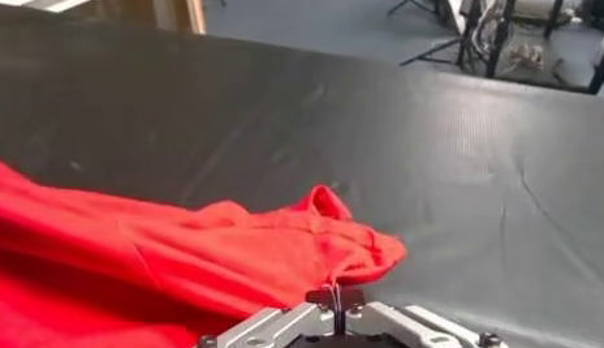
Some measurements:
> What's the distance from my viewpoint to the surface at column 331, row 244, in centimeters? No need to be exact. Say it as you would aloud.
Twenty-seven centimetres.
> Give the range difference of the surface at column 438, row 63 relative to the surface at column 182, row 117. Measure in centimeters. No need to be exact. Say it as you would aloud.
Two hundred one centimetres.
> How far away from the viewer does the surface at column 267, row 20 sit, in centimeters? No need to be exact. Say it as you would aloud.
Three hundred seven centimetres.
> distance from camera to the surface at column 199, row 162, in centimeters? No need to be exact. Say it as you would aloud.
Thirty-eight centimetres.
